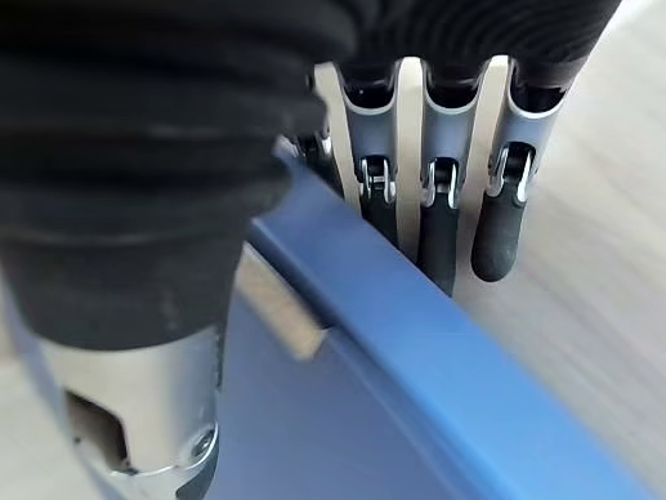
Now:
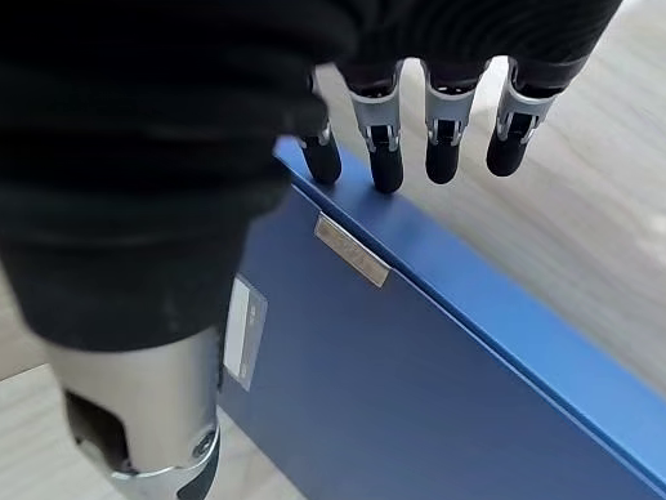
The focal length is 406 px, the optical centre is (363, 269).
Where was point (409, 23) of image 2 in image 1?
on the gripper
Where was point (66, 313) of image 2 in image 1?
on the gripper
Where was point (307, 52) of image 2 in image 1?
on the gripper
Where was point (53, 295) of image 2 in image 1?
on the gripper
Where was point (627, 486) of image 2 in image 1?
out of view
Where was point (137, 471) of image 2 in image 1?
on the gripper
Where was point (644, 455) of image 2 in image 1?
out of view
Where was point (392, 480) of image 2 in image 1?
out of view
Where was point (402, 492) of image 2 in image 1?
out of view
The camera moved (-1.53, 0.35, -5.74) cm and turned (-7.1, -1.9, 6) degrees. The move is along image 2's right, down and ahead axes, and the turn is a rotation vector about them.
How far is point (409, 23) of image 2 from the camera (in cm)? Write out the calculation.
In image 1: it moves with the camera, so can't triangulate
Depth: about 7.0 cm
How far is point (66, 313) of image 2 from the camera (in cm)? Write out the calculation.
In image 1: it moves with the camera, so can't triangulate
Depth: about 5.2 cm
